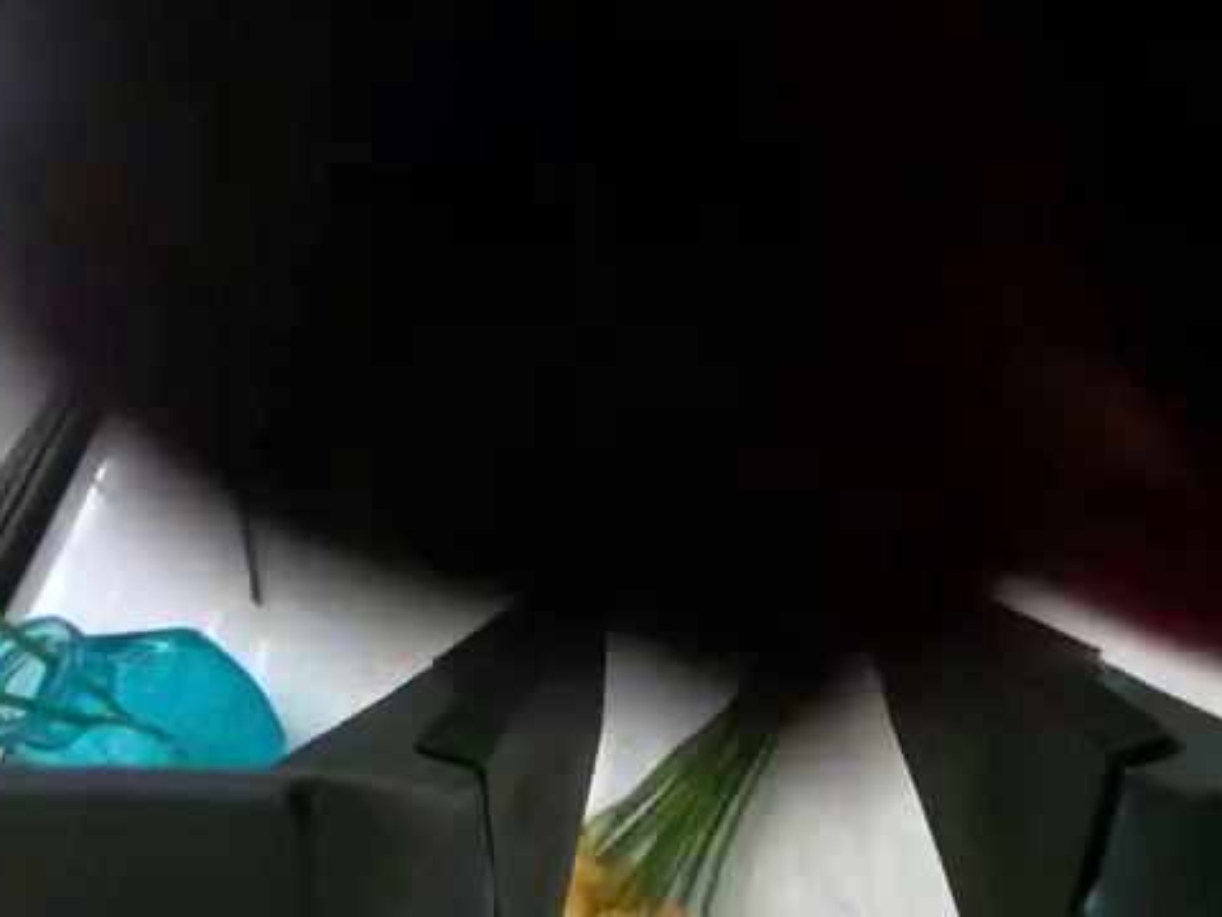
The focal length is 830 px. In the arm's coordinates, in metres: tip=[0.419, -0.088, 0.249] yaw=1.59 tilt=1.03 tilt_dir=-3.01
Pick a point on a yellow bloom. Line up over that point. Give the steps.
Yellow bloom: pixel (670, 816)
Spot straight below the gripper: below the picture
Offset right in the picture ≈ -0.050 m
Offset up in the picture ≈ 0.042 m
Picture right, in the arm's axes = (cos(yaw), sin(yaw)) = (cos(1.59), sin(1.59)) = (-0.019, 1.000)
Picture up, in the arm's axes = (-sin(yaw), cos(yaw)) = (-1.000, -0.019)
Move = offset right × picture right + offset up × picture up = -0.050 × (-0.019, 1.000) + 0.042 × (-1.000, -0.019) = (-0.041, -0.051) m
Goal = tip + move = (0.419, -0.088) + (-0.041, -0.051) = (0.378, -0.139) m
Length of the move = √((-0.041)² + (-0.051)²) = 0.065 m
Lined up before the move (within 0.02 m)? 0.065 ≥ 0.02, so no
